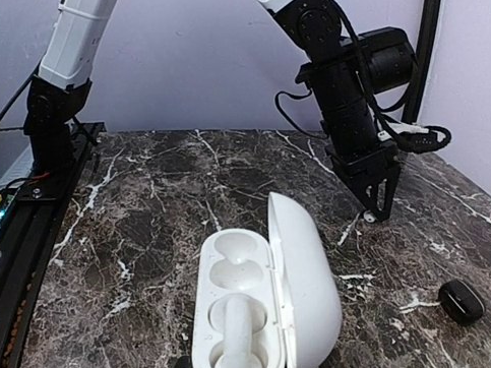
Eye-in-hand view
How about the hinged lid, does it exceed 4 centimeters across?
No.
